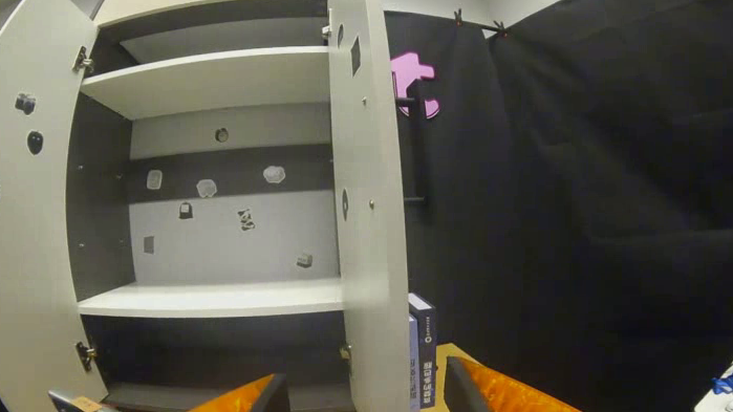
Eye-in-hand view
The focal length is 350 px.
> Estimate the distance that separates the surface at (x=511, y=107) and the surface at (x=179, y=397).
143.7 centimetres
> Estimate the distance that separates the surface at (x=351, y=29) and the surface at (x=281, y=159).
52.4 centimetres
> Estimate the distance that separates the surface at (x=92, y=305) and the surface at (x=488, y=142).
123.4 centimetres
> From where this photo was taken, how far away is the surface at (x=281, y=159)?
80.4 centimetres
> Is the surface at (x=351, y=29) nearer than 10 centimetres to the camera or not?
No
